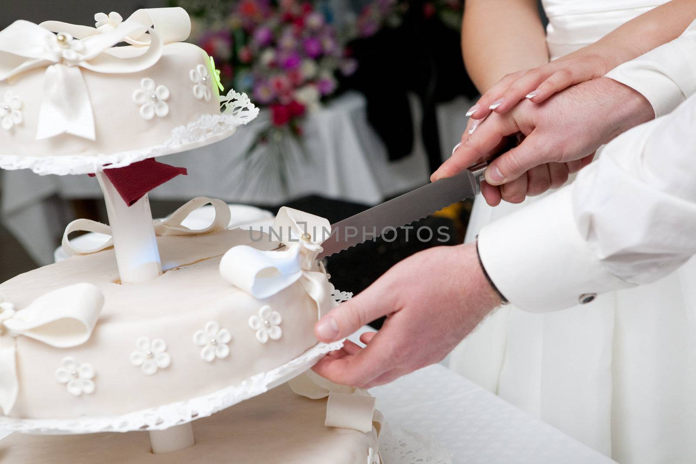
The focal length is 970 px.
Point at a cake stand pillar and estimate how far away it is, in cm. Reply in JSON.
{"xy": [132, 235], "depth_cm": 70.4}
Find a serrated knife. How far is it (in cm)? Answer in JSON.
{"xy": [403, 209], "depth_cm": 75.9}
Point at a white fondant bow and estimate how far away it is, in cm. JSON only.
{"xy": [158, 225], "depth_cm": 81.8}
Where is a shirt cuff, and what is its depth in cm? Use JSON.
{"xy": [543, 257], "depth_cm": 66.3}
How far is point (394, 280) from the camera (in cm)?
67.7
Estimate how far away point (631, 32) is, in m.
0.858
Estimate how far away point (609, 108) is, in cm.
80.3
